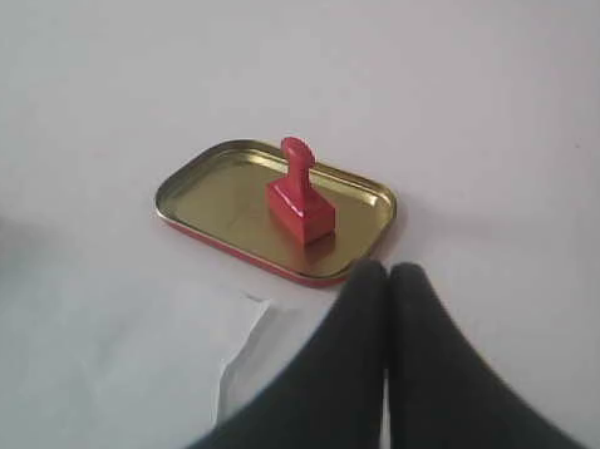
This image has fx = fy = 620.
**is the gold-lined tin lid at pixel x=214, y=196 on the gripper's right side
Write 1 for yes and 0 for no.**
0

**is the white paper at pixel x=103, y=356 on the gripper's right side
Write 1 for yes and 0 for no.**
0

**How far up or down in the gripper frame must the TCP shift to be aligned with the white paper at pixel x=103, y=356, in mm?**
121 mm down

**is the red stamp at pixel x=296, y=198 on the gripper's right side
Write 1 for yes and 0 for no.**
0

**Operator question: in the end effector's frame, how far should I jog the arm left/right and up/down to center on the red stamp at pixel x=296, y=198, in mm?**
48 mm left, then 76 mm down

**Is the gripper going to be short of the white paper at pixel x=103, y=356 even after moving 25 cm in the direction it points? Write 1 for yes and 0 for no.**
0

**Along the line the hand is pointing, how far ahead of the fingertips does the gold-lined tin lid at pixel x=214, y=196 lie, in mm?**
Approximately 237 mm

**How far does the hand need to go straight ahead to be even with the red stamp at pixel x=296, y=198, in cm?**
Approximately 20.7 cm

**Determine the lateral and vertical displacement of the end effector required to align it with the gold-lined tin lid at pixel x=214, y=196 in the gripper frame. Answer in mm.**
102 mm left, then 89 mm down

